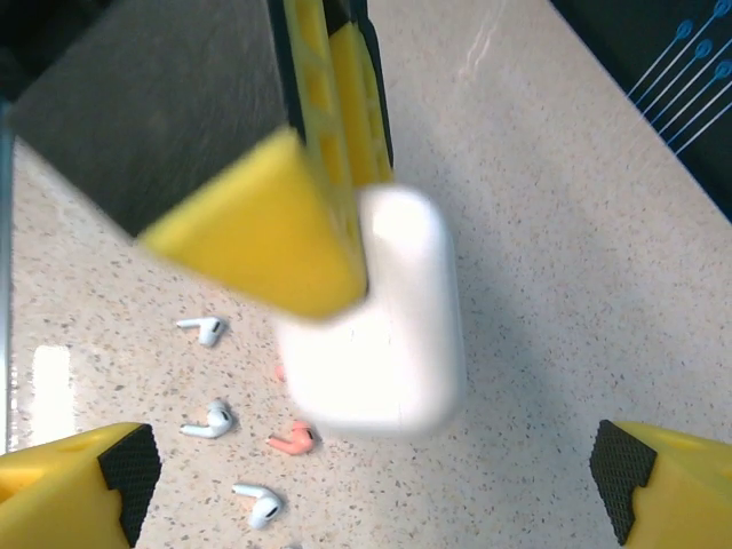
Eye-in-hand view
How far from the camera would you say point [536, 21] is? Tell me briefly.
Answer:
65.3 centimeters or so.
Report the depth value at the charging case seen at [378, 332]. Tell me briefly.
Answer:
9.3 centimeters from the camera.
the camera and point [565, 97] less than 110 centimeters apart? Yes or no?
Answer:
Yes.
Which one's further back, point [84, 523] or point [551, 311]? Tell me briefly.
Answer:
That's point [551, 311].
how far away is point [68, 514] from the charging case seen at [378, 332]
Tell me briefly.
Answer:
My estimate is 5.9 centimeters.
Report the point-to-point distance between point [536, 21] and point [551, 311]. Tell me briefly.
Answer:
It's about 48.8 centimeters.
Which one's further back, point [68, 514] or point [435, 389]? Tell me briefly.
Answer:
That would be point [435, 389].
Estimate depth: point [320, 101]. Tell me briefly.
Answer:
8.1 centimeters from the camera.
